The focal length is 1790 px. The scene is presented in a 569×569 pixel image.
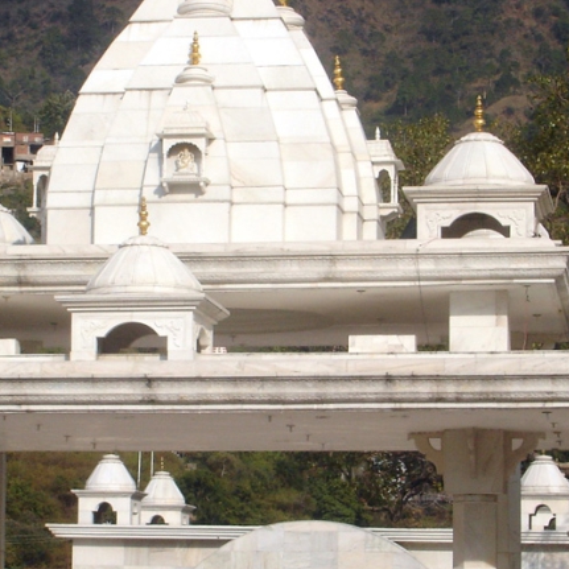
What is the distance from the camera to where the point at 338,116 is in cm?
2759

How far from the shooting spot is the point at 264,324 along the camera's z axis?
26059 millimetres

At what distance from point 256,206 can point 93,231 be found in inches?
94.3

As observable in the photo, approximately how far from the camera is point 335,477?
72.8 metres

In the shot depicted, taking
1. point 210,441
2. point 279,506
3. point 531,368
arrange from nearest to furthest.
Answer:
point 531,368 < point 210,441 < point 279,506

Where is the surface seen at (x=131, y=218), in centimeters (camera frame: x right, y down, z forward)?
(-217, -94, 2537)

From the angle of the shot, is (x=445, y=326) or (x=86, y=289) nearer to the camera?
(x=86, y=289)

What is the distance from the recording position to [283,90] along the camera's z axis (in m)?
26.6

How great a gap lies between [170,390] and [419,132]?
32.4m

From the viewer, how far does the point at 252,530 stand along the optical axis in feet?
127

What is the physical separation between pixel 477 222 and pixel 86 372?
624 centimetres

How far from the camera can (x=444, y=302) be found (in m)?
24.0

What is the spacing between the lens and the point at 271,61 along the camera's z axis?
88.8 feet

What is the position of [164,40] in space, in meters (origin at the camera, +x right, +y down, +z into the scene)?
(-1.82, -3.70, 27.22)

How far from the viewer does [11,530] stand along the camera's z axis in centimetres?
7209

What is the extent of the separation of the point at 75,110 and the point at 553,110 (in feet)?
69.3

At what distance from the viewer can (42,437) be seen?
23.5 meters

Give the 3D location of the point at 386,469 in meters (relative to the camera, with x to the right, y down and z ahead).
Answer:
(3.67, 6.68, 64.90)

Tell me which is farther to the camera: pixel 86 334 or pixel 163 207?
pixel 163 207

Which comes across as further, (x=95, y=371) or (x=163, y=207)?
(x=163, y=207)

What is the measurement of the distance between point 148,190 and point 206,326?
4.05m

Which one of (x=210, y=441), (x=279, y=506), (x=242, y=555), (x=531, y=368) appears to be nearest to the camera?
(x=531, y=368)

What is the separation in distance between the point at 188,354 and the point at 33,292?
3.75 metres
